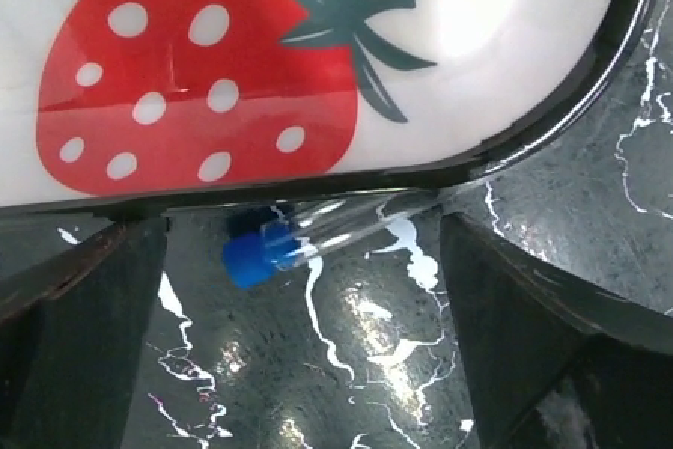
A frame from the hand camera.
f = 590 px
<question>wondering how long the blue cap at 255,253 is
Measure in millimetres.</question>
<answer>19 mm.</answer>
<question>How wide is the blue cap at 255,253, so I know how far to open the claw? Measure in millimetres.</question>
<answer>Around 13 mm, I'd say.</answer>
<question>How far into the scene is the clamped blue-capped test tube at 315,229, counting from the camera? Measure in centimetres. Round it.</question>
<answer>Close to 15 cm.</answer>
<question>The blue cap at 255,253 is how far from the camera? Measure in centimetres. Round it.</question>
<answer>The depth is 15 cm.</answer>
